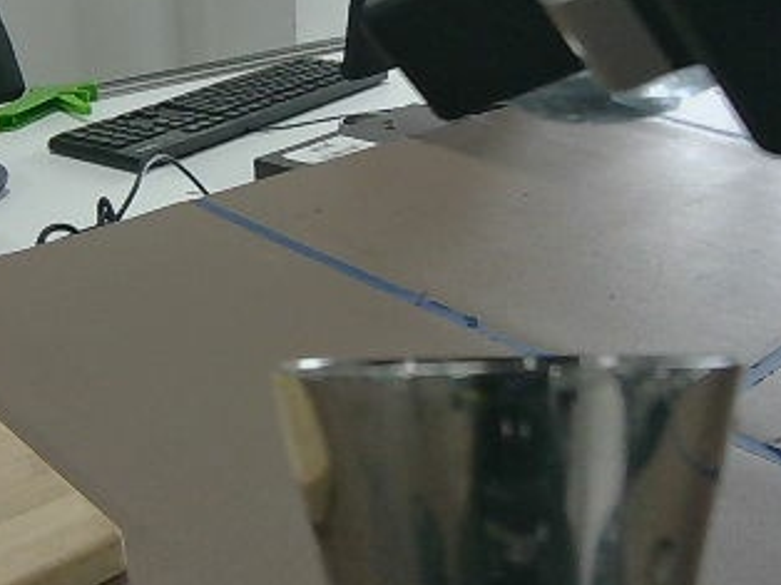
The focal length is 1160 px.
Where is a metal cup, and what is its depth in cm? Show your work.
Pixel: (511, 509)
Opposite edges: (322, 550), (700, 550)
Size in pixels = 700 - 322 = 378 px
Physical size: about 4.4 cm
Distance = focal length * physical size / size in pixels = 1160 * 4.4 / 378 = 13.5 cm
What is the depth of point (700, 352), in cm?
58.7
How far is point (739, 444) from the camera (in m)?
0.50
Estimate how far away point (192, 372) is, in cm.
57.0
